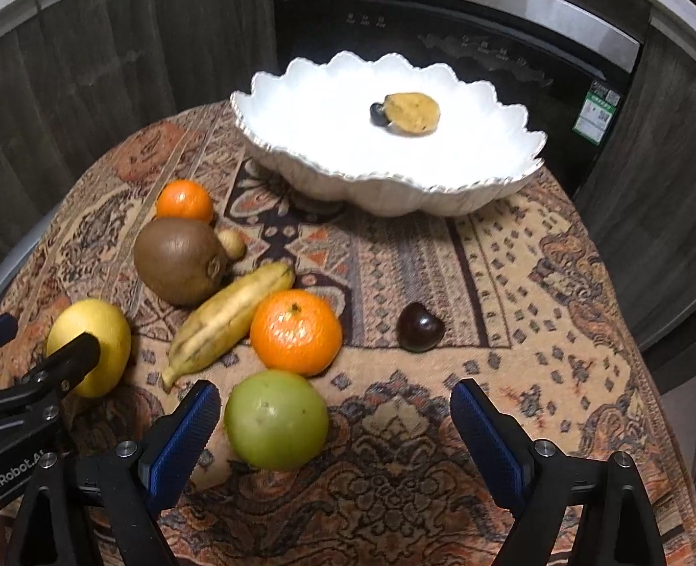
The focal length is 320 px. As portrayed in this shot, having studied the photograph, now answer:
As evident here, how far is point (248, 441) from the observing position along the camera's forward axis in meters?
0.113

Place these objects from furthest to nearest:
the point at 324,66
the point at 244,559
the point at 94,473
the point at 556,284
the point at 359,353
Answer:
1. the point at 324,66
2. the point at 556,284
3. the point at 359,353
4. the point at 244,559
5. the point at 94,473

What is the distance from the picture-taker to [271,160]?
21.2 centimetres

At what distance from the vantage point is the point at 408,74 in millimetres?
326

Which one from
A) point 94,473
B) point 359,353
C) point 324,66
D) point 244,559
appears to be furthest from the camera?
point 324,66

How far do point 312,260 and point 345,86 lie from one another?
24.7 cm

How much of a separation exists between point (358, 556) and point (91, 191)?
0.416 metres

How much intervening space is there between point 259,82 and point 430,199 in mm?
226

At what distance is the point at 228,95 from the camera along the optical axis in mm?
520

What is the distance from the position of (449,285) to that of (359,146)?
6.76 inches

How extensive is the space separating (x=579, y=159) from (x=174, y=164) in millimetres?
521

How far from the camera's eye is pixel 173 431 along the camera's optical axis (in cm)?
7.4

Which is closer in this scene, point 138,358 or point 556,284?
point 138,358

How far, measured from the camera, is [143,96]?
0.370 m

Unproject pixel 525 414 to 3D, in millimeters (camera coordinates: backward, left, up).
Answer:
(-155, -107, -77)

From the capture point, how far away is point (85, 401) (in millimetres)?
141

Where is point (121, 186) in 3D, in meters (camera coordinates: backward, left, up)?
(-0.267, 0.244, 0.108)

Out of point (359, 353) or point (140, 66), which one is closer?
point (359, 353)

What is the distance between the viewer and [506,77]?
32.6 cm

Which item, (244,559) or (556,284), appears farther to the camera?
(556,284)

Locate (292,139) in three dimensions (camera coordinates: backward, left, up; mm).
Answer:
(-287, 54, 143)

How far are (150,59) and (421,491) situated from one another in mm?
619

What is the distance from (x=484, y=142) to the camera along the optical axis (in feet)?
0.935
